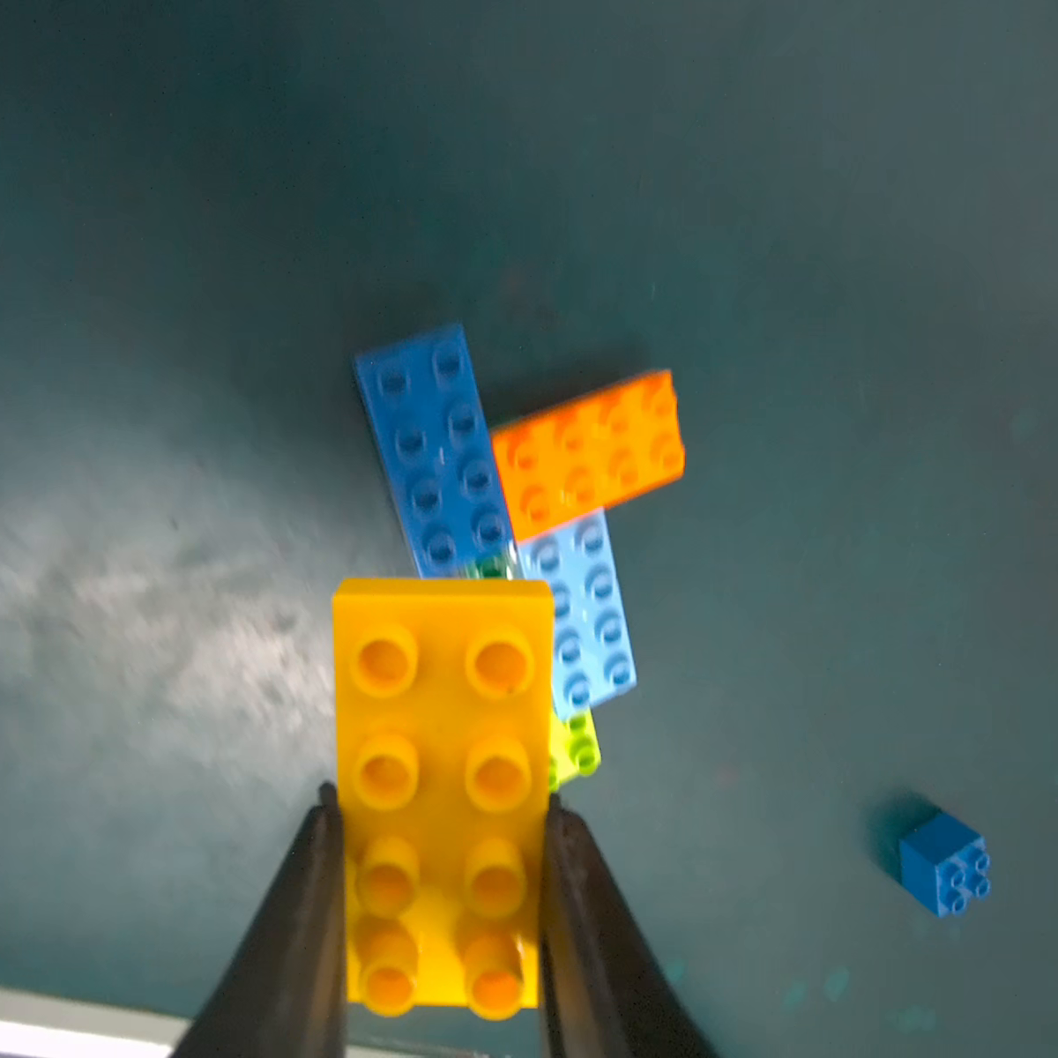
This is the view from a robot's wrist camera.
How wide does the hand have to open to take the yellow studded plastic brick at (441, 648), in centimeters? approximately 3.1 cm
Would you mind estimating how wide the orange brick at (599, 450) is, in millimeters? approximately 35 mm
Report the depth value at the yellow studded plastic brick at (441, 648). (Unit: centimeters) approximately 8.5 cm
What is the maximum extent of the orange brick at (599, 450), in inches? approximately 2.4 in
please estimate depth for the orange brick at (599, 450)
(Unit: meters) approximately 0.185 m
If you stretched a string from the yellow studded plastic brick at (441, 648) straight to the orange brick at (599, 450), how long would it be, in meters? approximately 0.117 m
